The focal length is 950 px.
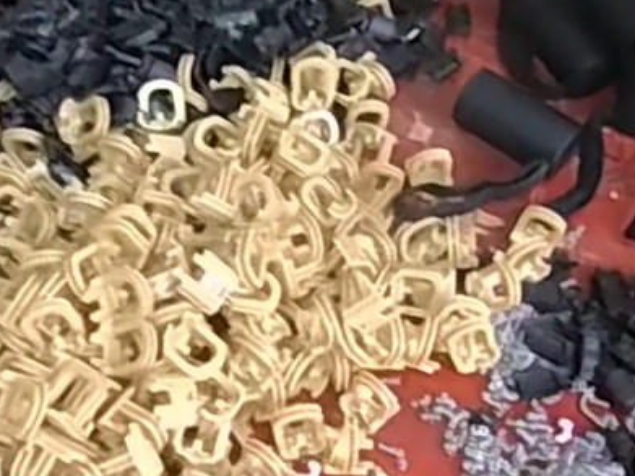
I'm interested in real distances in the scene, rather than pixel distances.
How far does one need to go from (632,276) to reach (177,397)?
22.9cm

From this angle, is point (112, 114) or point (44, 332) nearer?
point (44, 332)

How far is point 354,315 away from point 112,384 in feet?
0.346

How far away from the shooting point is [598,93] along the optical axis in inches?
20.17

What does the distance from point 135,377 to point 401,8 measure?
0.276 metres

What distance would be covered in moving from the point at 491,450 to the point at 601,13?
238 millimetres

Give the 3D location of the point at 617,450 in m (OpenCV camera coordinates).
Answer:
(0.128, 0.091, 0.404)

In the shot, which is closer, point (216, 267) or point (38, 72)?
point (216, 267)

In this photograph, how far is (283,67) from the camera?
47.8 centimetres

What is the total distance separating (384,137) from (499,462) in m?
0.169

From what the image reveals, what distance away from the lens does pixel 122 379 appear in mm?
369

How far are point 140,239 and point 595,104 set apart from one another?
259mm

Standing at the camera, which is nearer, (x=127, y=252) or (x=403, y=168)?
(x=127, y=252)

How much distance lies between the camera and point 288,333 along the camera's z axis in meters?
0.409

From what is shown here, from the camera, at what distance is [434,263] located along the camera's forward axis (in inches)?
17.79

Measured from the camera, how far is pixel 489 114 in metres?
0.487

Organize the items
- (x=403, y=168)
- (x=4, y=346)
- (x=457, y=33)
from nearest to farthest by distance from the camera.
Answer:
(x=4, y=346) → (x=403, y=168) → (x=457, y=33)

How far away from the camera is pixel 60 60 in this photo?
0.455m

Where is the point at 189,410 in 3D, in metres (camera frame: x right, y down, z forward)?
(-0.049, 0.066, 0.361)

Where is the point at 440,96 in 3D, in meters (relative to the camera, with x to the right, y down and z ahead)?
(0.067, -0.077, 0.518)

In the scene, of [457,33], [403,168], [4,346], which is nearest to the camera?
[4,346]

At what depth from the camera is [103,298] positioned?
381 millimetres

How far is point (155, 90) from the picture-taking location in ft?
1.497
